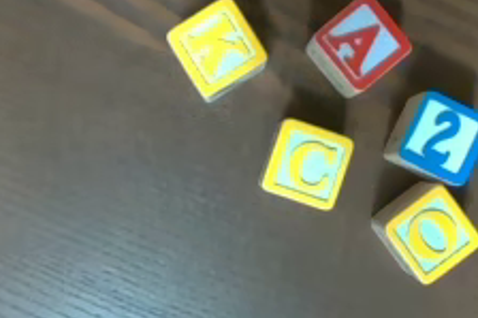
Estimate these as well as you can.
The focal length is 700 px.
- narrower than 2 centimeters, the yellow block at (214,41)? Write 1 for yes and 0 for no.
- 0
